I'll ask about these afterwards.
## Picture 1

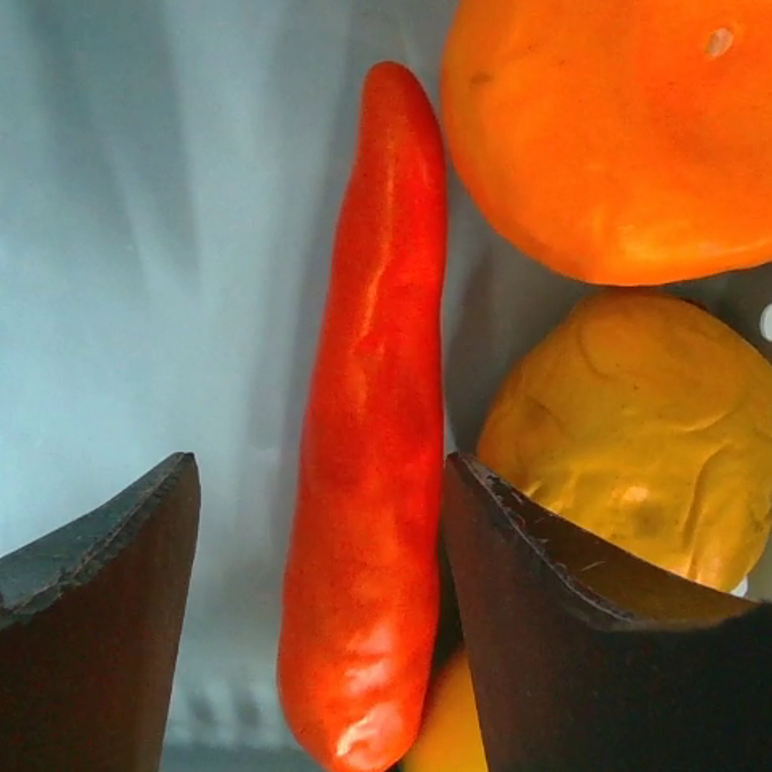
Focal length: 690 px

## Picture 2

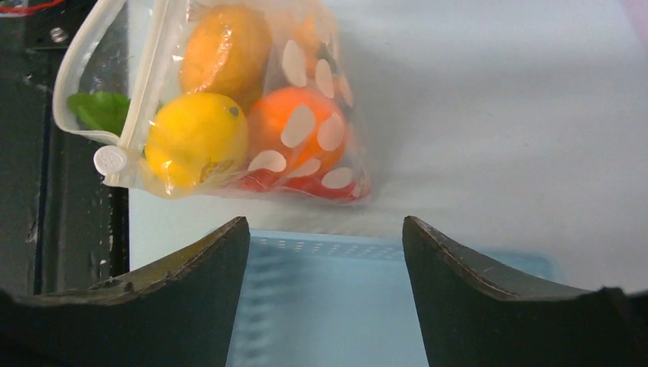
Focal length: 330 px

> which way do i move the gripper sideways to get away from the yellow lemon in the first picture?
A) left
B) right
A)
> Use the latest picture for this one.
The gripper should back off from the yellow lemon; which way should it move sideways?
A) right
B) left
A)
